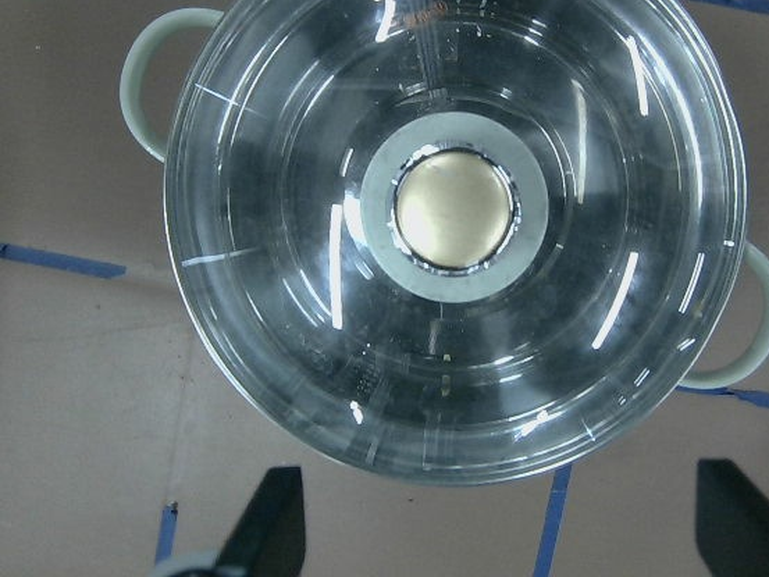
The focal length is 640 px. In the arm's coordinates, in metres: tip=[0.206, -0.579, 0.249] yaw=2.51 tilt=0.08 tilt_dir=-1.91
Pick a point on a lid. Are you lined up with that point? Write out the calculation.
Lid: pixel (455, 173)
Spot straight below the gripper: (478, 330)
Gap right in the picture: about -0.010 m
Gap up in the picture: about 0.082 m
Picture right, in the arm's axes = (cos(yaw), sin(yaw)) = (cos(2.51), sin(2.51)) = (-0.807, 0.590)
Picture up, in the arm's axes = (-sin(yaw), cos(yaw)) = (-0.590, -0.807)
Move = gap right * picture right + gap up * picture up = -0.010 * (-0.807, 0.590) + 0.082 * (-0.590, -0.807) = (-0.040, -0.072) m
Goal = tip + move = (0.206, -0.579) + (-0.040, -0.072) = (0.166, -0.651) m
Distance to move = sqrt((-0.040)^2 + (-0.072)^2) = 0.082 m
Lined up (within 0.02 m)? 0.082 >= 0.02, so no
